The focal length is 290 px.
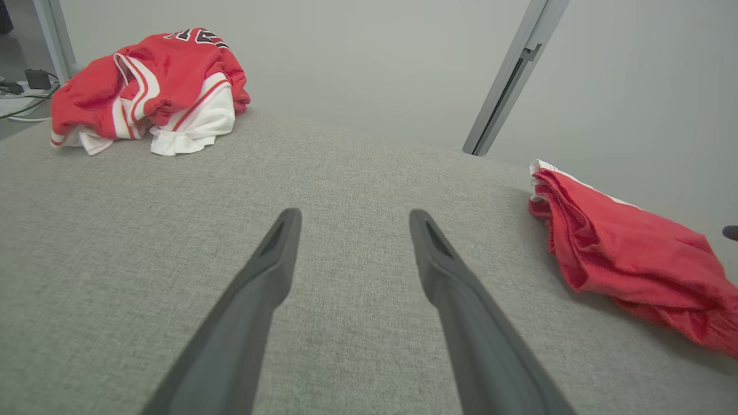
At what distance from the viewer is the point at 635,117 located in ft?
2.06

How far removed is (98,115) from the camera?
0.25 metres

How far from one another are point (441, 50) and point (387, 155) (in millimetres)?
371

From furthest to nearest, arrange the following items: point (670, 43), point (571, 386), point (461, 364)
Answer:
1. point (670, 43)
2. point (571, 386)
3. point (461, 364)

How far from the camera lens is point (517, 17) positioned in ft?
1.75

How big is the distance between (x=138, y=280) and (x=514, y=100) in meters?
0.71

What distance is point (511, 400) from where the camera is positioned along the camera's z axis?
51 mm

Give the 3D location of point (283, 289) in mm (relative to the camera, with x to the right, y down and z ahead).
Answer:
(-24, 23, 83)

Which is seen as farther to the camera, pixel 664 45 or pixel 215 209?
pixel 664 45

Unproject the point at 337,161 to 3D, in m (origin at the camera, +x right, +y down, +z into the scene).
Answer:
(-0.033, -0.049, 0.306)

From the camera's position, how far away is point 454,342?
68 mm

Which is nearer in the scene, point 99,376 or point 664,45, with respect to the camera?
point 99,376

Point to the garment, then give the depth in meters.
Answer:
(626, 254), 0.201 meters

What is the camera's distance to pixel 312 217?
0.23m

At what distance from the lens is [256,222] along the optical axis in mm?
213

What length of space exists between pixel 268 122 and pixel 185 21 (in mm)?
434

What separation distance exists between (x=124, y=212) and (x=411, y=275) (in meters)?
0.21

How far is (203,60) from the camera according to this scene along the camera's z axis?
31.3cm
